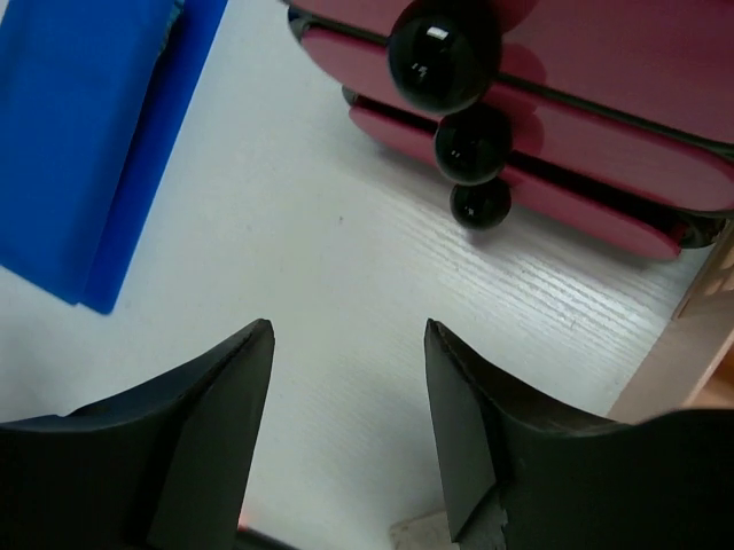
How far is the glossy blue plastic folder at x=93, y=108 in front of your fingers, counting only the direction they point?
about 25.5 centimetres

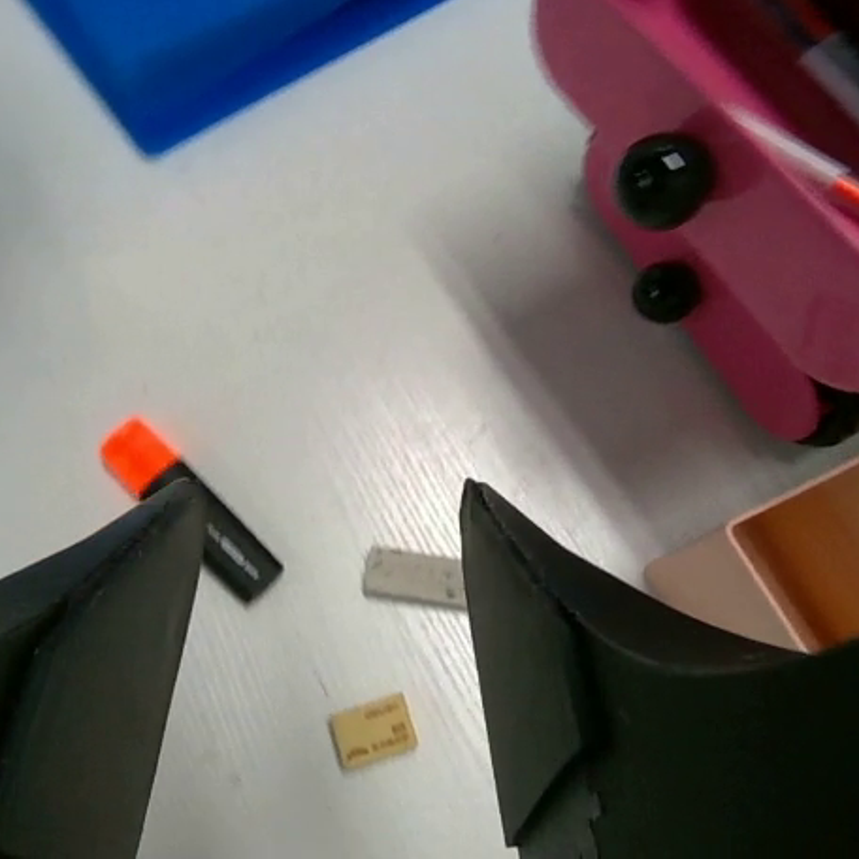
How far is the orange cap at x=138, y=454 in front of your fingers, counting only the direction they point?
about 12.7 centimetres

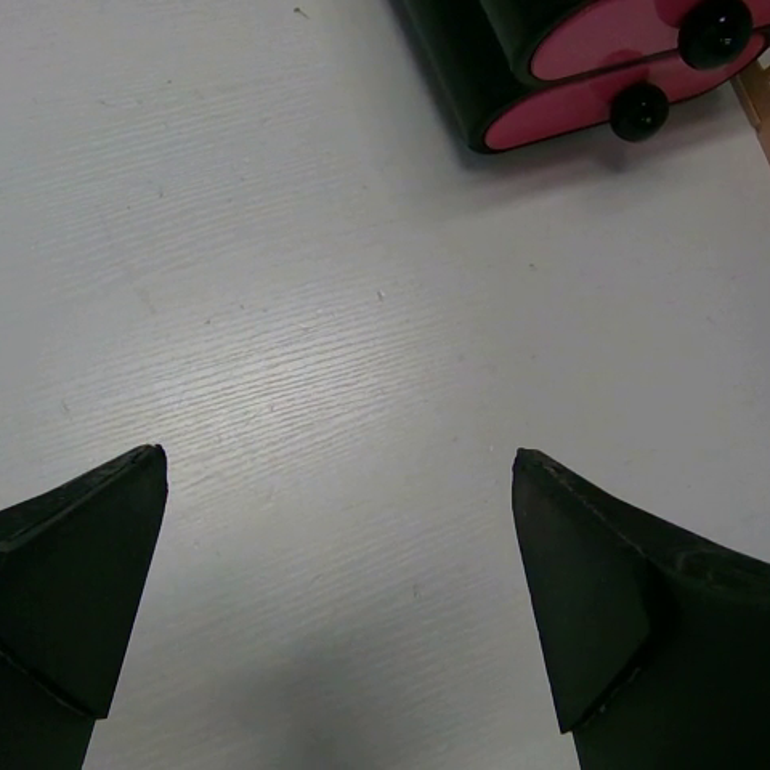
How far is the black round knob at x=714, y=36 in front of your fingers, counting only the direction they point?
about 22.3 centimetres

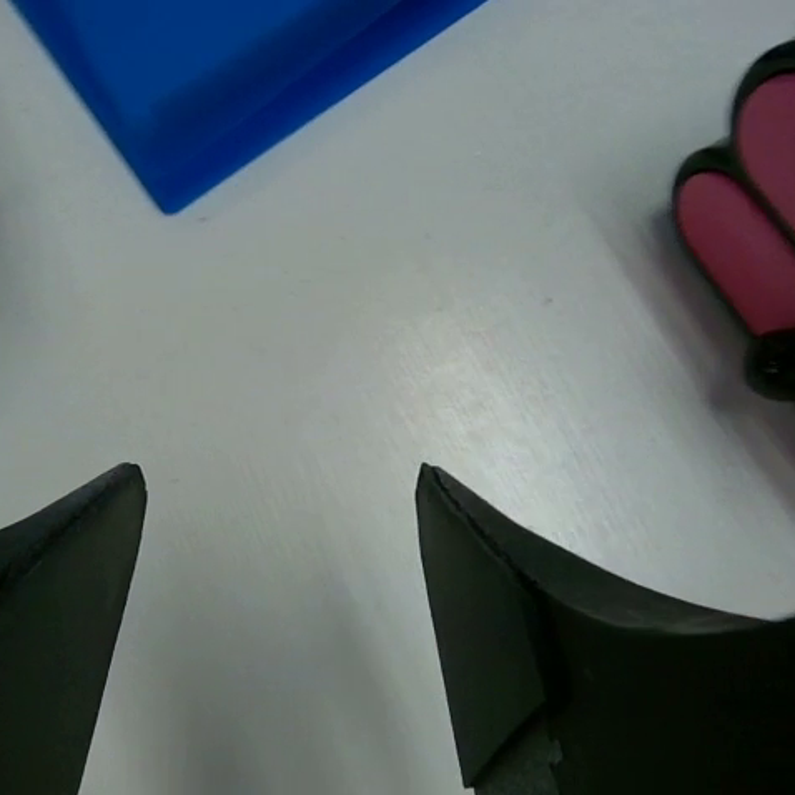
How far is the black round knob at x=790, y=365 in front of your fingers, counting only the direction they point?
about 9.7 centimetres

